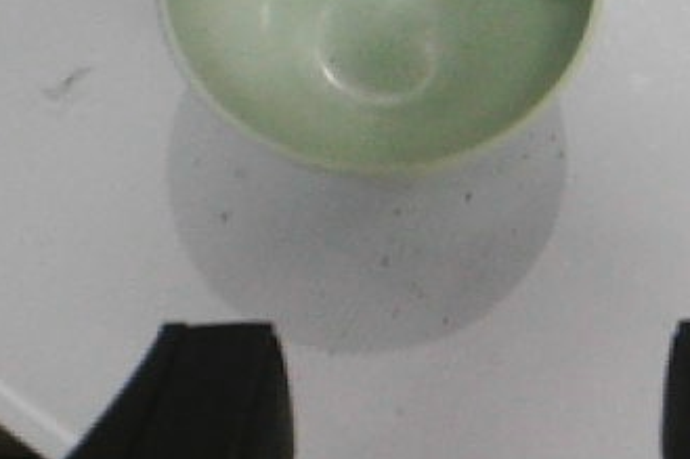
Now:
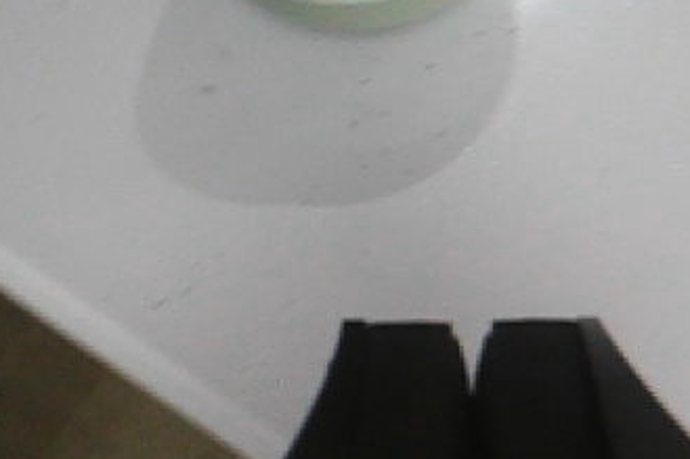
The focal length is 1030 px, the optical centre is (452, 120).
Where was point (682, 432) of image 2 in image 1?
on the gripper
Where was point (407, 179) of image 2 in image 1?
[443, 329]
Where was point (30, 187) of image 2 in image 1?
[32, 334]
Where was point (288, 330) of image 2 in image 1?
out of view
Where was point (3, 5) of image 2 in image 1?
out of view
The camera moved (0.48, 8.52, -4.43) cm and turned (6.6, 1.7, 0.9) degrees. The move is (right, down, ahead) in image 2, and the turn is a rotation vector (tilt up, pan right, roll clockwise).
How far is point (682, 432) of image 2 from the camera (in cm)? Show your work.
Match in image 1: it moves with the camera, so can't triangulate
Depth by eye: about 9.1 cm
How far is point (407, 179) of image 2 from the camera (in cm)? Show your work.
Match in image 1: (443, 329)
Lens distortion: small
Without the rotation = (443, 329) rotated by (-6.6, -1.7, -0.9) degrees = (416, 457)
Disparity in y = 457 - 179 = 278 px
Pixels from centre = 457 - 120 = 337 px
Depth = (focal length * move down - pixels from centre * move ahead) / disparity = (1030 * 8.52 - 337 * (-4.43)) / 278 = (8775.6 - (-1492.91)) / 278 = 10268.51 / 278 = 36.9 cm
